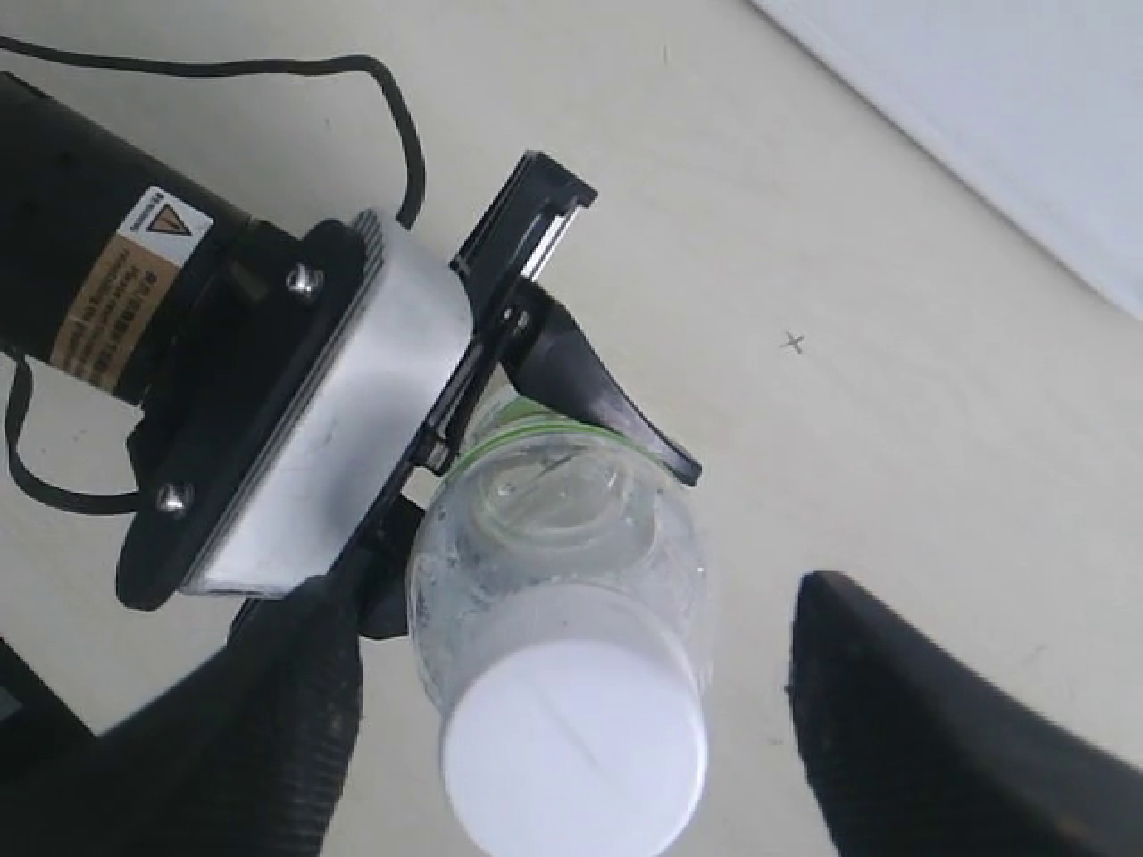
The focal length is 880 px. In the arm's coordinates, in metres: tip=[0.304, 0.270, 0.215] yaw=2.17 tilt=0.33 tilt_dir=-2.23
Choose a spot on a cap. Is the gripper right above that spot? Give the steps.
Cap: pixel (572, 740)
Where the gripper would land: (586, 609)
Offset right in the picture ≈ -0.001 m
Offset up in the picture ≈ -0.017 m
Picture right, in the arm's axes = (cos(yaw), sin(yaw)) = (cos(2.17), sin(2.17)) = (-0.564, 0.826)
Picture up, in the arm's axes = (-sin(yaw), cos(yaw)) = (-0.826, -0.564)
Move = offset right * picture right + offset up * picture up = -0.001 * (-0.564, 0.826) + (-0.017) * (-0.826, -0.564) = (0.015, 0.009) m
Goal = tip + move = (0.304, 0.270) + (0.015, 0.009) = (0.319, 0.279) m
Distance to move = sqrt(0.015^2 + 0.009^2) = 0.017 m
Lined up (within 0.02 m)? 0.017 < 0.02, so yes
